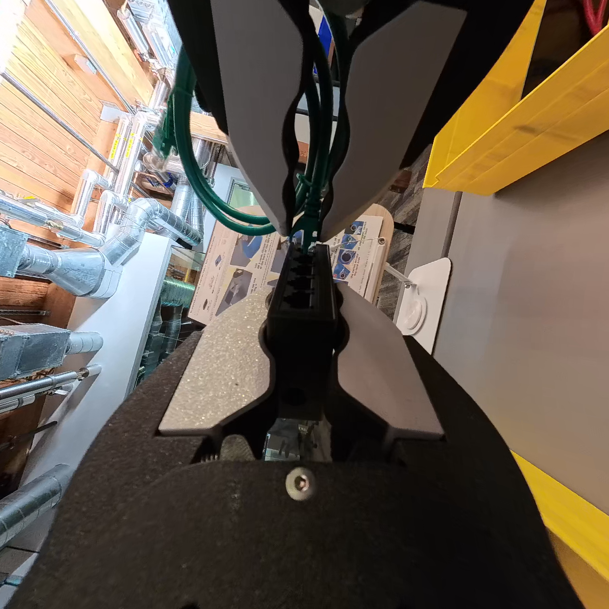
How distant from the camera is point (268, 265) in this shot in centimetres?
51.4

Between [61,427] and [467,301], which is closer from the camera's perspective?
[467,301]

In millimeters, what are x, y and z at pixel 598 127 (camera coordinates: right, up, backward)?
(289, 174, -251)

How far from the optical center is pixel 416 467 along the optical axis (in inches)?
2.20

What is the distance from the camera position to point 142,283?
8.889 ft

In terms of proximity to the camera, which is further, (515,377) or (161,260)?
(161,260)

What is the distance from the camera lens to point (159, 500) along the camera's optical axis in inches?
1.83

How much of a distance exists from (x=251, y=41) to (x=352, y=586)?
0.126m

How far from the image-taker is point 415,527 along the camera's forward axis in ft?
0.145

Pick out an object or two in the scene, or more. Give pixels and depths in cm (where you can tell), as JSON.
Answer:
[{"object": "grey table", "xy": [527, 329], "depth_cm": 28.9}, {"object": "black switch", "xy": [303, 329], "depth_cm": 8.8}, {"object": "printed instruction sheet", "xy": [244, 270], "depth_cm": 54.1}, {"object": "white mounting plate", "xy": [425, 296], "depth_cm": 52.0}, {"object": "plug", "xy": [310, 214], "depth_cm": 12.7}, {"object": "green ethernet cord", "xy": [197, 184]}]

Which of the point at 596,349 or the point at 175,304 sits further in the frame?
the point at 175,304

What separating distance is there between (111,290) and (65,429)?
1.480m

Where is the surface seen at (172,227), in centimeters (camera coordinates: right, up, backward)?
(-154.8, 89.8, -299.4)

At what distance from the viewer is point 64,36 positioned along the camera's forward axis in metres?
2.054

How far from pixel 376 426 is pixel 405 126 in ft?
0.309

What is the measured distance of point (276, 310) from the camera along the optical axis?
90mm

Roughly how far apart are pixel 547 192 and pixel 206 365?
1.393ft

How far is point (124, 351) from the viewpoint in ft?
8.759
